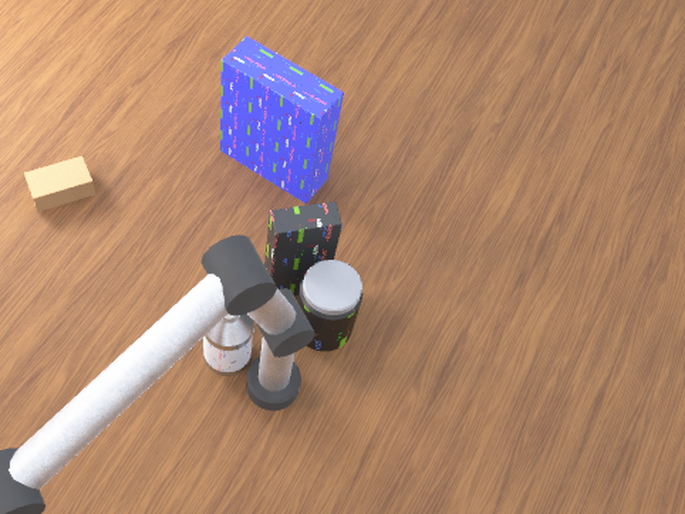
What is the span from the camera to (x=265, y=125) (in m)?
1.30

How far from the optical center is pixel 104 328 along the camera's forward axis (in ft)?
4.06

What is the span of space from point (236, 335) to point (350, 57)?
630 mm

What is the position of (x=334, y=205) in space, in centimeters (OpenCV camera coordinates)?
(-1.1, -6.8, 117.2)

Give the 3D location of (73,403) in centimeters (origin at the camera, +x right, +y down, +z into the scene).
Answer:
(-26.2, 14.3, 85.0)

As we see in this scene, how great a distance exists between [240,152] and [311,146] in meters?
0.17

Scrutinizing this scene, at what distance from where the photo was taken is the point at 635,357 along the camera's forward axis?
132.2cm

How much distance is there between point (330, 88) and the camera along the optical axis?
1.24m

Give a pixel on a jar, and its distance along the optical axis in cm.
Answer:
(330, 303), 116.1 cm

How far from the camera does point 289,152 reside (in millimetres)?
1312

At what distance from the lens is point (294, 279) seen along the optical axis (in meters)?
1.26

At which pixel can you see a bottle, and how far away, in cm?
(229,345), 113.9 cm

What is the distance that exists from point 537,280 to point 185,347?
673 millimetres

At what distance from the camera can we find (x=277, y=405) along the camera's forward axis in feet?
3.89

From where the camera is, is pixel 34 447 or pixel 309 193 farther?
pixel 309 193

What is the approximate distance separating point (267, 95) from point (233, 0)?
42.9 centimetres

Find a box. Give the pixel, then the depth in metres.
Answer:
[60, 183], 1.307 metres

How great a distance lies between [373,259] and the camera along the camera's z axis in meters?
1.35
